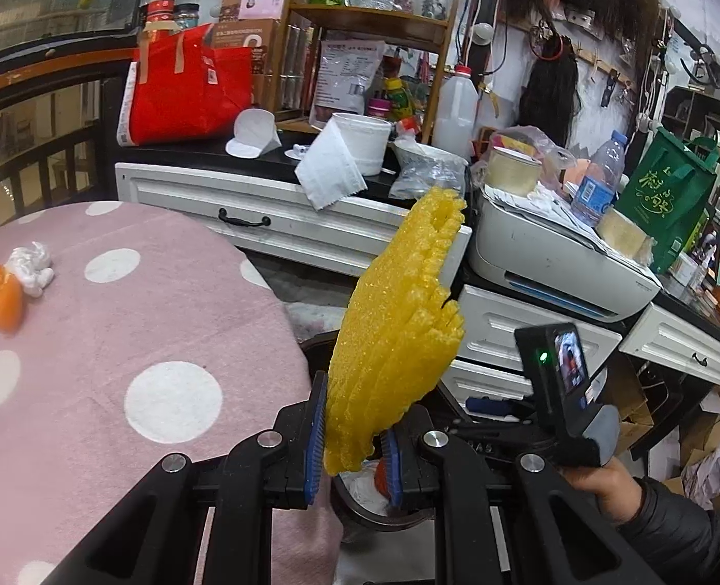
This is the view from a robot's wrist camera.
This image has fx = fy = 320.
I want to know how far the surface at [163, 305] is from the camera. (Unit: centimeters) ~24.1 cm
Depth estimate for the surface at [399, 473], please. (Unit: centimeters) ~7.0 cm
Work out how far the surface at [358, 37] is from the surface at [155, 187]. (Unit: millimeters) ~615 mm
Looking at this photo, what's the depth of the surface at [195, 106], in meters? ~0.478 m
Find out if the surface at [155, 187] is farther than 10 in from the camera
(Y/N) Y
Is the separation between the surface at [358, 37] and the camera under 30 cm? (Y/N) N
